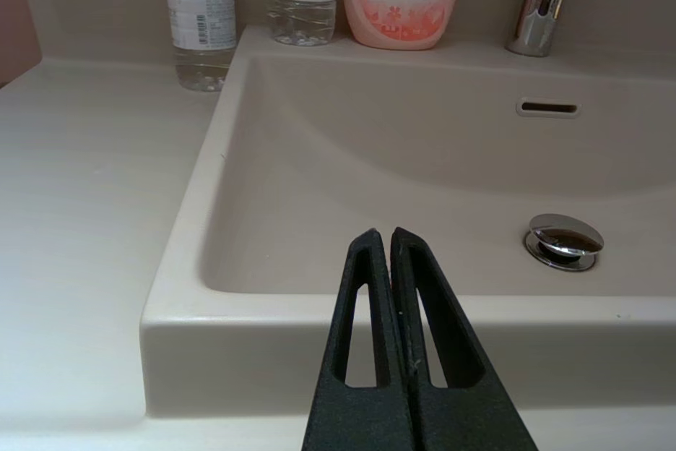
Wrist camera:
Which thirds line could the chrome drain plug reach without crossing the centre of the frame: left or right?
right
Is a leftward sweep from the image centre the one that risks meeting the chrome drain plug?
no
